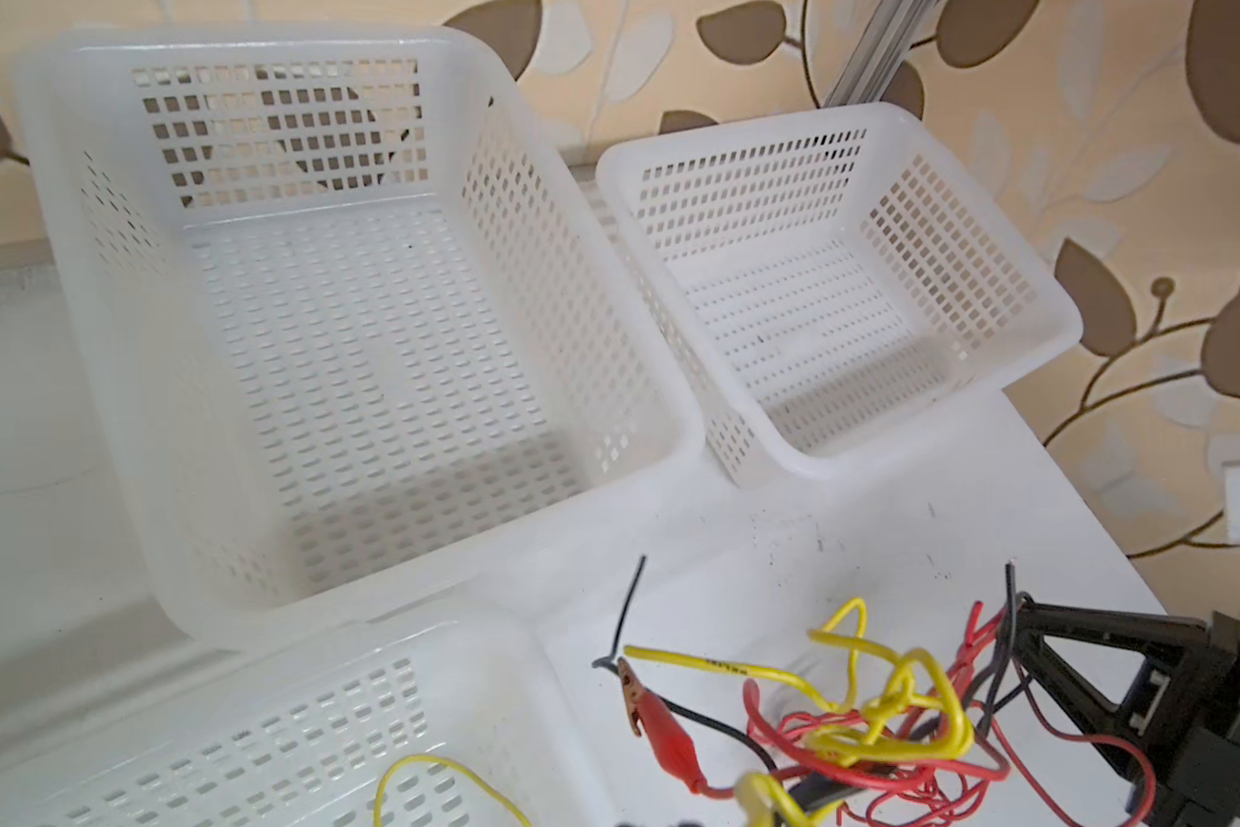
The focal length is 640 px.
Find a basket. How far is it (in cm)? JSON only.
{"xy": [390, 387], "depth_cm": 42.1}
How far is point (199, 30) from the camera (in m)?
0.369
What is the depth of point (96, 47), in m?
0.344
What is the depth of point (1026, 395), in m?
0.677
